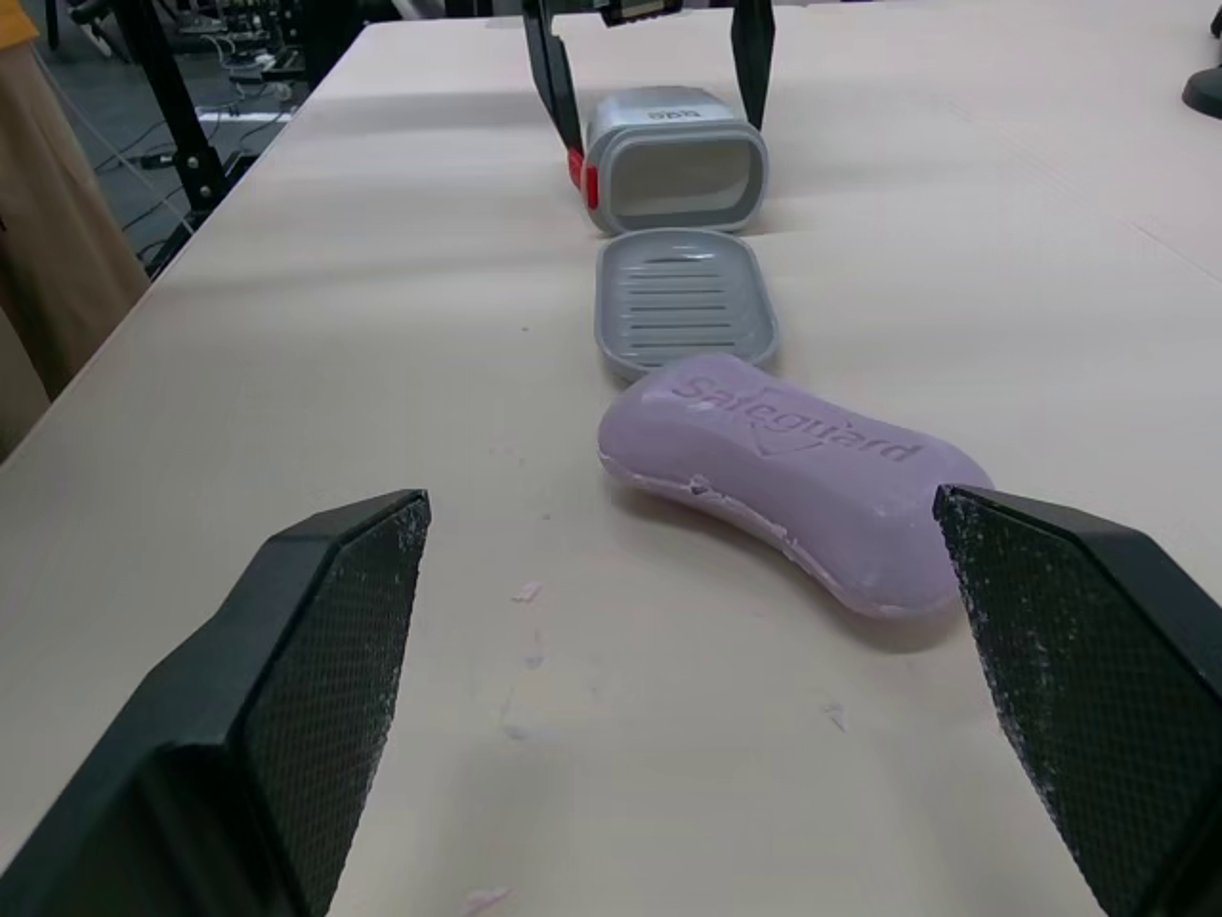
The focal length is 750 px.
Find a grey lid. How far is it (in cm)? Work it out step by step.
Position in the image: (680, 291)
Edge pixels: (597, 310), (763, 289)
Size in pixels = √((763 - 597)² + (310 - 289)²) = 167 px
True size ≈ 5.6 cm
Distance from the camera = focal length · true size / size in pixels = 750 · 5.6 / 167 = 25.1 cm
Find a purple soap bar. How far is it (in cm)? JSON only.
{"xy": [833, 486], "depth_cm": 14.8}
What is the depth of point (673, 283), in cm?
25.2
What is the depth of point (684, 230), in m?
0.27
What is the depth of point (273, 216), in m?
0.33
